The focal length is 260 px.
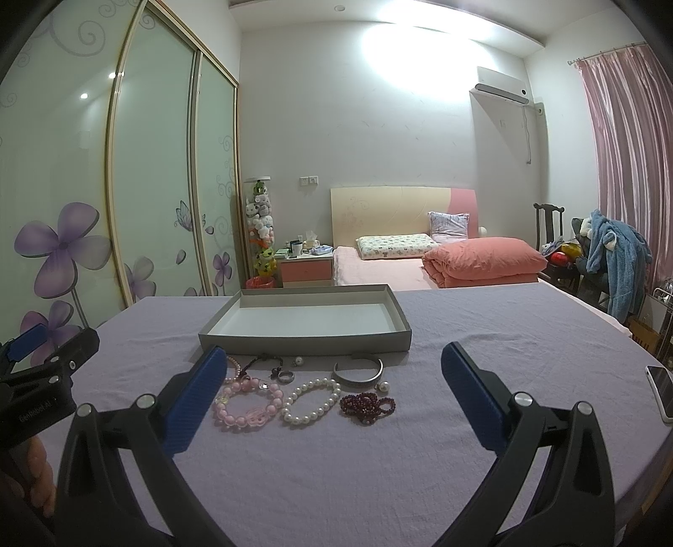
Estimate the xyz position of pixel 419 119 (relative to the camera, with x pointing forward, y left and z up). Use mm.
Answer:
(2122, -831, 1527)

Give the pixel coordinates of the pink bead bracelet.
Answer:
(246, 404)

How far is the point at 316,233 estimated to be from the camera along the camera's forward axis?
242.9 cm

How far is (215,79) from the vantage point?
152.4cm

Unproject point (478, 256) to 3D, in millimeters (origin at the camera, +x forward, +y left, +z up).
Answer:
(1250, -774, 100)

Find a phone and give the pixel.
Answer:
[662, 391]

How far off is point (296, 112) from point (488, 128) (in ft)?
6.685

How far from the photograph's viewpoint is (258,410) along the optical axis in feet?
0.835

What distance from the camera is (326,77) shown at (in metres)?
2.000

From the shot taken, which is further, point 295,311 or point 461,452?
point 295,311

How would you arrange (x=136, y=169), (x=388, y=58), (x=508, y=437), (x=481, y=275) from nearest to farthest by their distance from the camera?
(x=508, y=437)
(x=136, y=169)
(x=481, y=275)
(x=388, y=58)

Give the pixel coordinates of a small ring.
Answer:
(286, 377)

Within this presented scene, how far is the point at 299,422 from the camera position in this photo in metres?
0.237

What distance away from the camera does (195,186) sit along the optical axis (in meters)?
1.463

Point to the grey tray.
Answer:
(305, 335)

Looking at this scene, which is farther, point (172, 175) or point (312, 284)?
point (312, 284)

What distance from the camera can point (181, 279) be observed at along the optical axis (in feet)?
4.533

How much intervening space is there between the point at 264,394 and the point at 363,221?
7.150 feet

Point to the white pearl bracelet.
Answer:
(311,400)

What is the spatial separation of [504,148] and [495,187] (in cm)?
49.8

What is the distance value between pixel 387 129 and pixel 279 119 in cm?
103.2

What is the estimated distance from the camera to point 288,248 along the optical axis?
2402 mm

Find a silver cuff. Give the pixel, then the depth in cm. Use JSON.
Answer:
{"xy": [358, 372], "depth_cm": 32.4}
